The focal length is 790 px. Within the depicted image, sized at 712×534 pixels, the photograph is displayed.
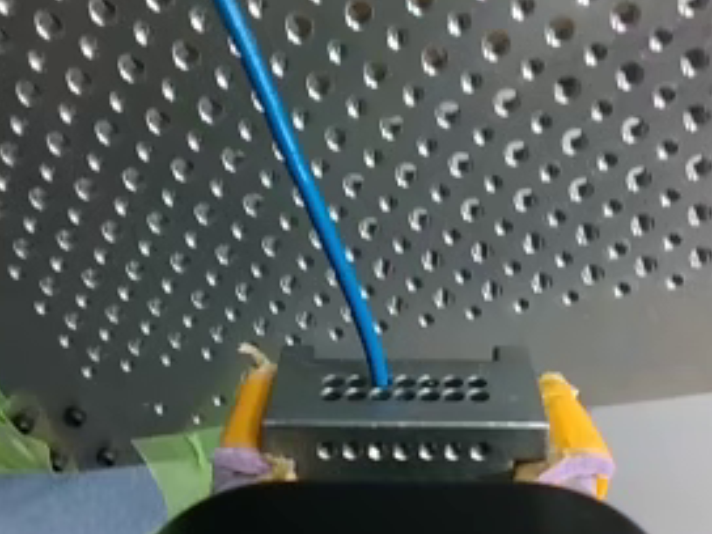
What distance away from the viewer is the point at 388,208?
0.299 meters

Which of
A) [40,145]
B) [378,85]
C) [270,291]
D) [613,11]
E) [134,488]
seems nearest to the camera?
[613,11]

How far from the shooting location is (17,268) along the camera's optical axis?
1.108 ft

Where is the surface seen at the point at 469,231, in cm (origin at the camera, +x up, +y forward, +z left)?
(1.4, 29.9, -4.4)

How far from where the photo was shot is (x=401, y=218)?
299 mm

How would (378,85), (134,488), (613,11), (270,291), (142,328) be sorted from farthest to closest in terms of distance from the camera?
1. (134,488)
2. (142,328)
3. (270,291)
4. (378,85)
5. (613,11)

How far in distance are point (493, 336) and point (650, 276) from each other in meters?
0.069

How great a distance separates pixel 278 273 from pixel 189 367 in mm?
74

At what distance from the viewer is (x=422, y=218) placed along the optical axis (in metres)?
0.302

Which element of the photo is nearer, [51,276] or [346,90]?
[346,90]

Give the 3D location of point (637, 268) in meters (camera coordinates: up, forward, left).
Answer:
(0.000, 0.305, -0.111)

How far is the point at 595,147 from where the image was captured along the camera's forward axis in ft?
0.892

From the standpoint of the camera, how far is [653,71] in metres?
0.253

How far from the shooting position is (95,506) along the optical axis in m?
0.502

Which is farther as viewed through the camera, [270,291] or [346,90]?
[270,291]

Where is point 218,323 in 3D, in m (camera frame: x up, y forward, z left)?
(-0.024, 0.343, 0.059)

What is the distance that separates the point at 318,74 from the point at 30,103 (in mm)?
104

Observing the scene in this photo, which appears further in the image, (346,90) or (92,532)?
(92,532)

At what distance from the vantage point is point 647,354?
330 millimetres

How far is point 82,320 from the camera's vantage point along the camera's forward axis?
0.351 metres

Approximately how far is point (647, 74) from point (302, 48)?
11.3 centimetres

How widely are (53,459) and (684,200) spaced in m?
0.327
